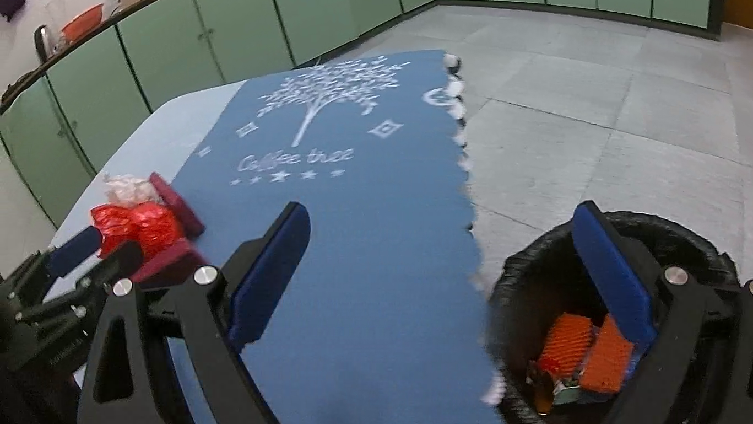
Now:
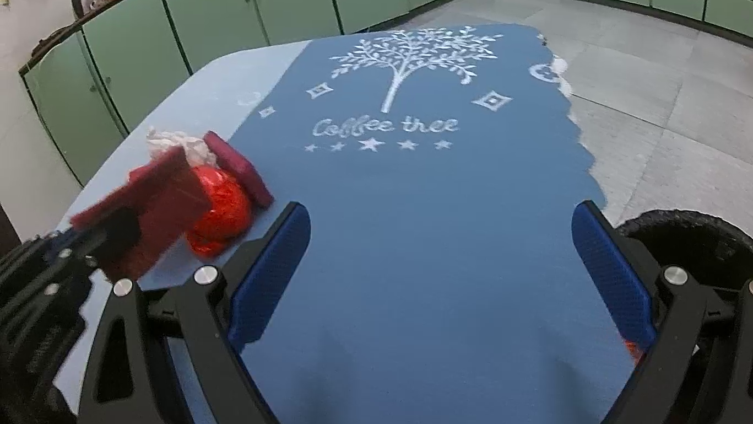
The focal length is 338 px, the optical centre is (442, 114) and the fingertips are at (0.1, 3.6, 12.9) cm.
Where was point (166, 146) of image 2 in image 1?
[118, 187]
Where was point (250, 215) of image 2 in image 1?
[186, 241]
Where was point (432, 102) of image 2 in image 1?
[336, 134]
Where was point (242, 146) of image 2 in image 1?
[183, 183]
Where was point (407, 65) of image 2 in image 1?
[321, 100]
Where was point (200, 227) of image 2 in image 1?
[147, 253]
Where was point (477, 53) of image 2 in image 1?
[383, 82]
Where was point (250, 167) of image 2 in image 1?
[182, 202]
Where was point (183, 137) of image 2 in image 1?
[131, 179]
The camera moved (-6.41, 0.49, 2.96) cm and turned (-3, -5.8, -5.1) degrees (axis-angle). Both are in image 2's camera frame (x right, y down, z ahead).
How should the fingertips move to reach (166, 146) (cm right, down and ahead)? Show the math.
In image 1: (118, 187)
Lens distortion: too large to triangulate
Depth ≈ 18.1 cm
Right of the camera ≈ -19.8 cm
Down from the camera ≈ 2.3 cm
Offset = (right, down, depth) - fingertips = (-19.8, 2.3, 18.1) - (0.1, 3.6, 12.9) = (-19.9, -1.3, 5.2) cm
Would the fingertips close on that exact spot? no
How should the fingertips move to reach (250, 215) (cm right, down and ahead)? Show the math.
In image 1: (186, 241)
Lens distortion: too large to triangulate
Depth ≈ 20.0 cm
Right of the camera ≈ -13.4 cm
Down from the camera ≈ 7.0 cm
Offset = (right, down, depth) - fingertips = (-13.4, 7.0, 20.0) - (0.1, 3.6, 12.9) = (-13.5, 3.4, 7.1) cm
Would the fingertips close on that exact spot? no
